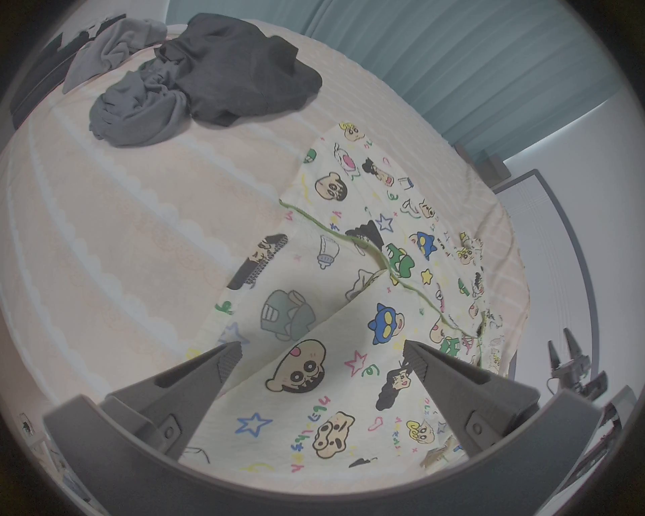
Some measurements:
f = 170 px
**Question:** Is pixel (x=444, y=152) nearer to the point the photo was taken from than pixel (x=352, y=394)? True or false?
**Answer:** false

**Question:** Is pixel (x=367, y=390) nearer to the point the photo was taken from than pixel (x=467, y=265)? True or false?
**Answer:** true

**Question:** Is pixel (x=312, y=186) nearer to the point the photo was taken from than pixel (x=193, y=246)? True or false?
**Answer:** false

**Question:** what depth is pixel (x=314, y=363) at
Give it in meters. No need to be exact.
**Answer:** 0.13 m

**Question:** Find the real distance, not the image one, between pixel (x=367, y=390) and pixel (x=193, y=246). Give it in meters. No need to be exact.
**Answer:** 0.21 m

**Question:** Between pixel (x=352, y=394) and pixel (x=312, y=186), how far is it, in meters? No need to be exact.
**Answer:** 0.22 m

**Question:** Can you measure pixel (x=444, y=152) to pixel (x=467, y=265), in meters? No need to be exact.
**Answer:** 0.65 m

